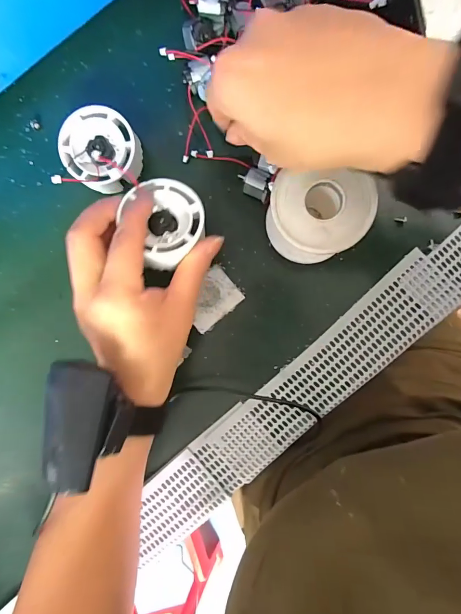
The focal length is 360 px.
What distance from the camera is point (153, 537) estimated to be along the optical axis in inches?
11.61

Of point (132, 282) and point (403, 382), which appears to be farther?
point (403, 382)

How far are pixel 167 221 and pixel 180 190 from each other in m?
0.02

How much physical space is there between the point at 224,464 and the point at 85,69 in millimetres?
332

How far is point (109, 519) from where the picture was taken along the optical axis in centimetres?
23.2

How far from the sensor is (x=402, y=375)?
33.0cm

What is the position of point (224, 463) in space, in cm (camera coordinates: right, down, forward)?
(-0.5, 12.8, 29.4)

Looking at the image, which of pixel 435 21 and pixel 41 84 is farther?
pixel 41 84

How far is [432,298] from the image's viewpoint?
280 mm

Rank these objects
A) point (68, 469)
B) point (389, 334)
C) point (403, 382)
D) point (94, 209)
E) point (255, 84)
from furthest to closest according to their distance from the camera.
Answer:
point (403, 382)
point (389, 334)
point (94, 209)
point (68, 469)
point (255, 84)

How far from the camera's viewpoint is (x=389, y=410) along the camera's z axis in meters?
0.32

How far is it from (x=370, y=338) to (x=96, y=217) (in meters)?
0.22

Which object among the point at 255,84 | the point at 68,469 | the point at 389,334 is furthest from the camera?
the point at 389,334

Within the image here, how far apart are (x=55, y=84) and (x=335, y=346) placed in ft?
0.99

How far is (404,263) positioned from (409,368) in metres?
0.11

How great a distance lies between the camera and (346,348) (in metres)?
0.29

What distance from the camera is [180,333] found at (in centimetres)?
23.2

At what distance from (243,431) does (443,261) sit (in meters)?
0.21

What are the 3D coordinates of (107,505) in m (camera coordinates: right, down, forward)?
(-0.079, 0.128, 0.231)

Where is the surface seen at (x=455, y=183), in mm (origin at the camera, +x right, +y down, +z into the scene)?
(89, -49, 145)

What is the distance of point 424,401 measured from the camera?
1.041ft

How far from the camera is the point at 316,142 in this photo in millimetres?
160
